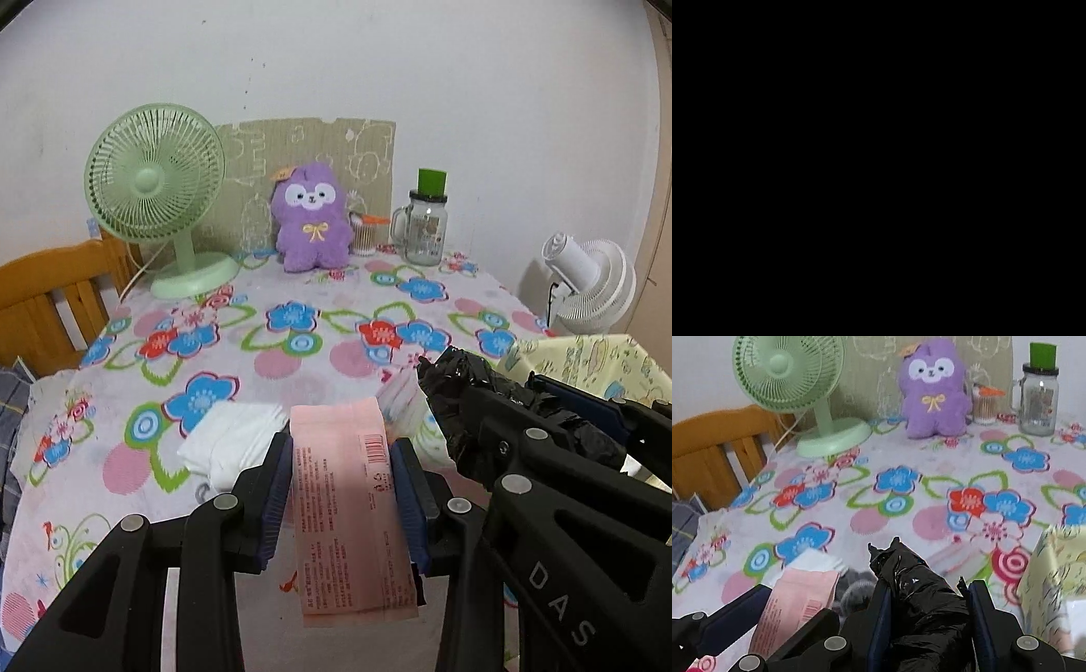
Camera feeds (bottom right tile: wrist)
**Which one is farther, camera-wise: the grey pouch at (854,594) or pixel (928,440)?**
Pixel (928,440).

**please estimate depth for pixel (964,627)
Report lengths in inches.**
About 3.6 in.

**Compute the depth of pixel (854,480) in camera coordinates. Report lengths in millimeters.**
About 469 mm.

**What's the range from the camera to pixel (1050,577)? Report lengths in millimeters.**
About 145 mm.

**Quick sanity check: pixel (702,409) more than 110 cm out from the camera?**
No.

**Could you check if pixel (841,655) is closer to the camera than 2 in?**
No.

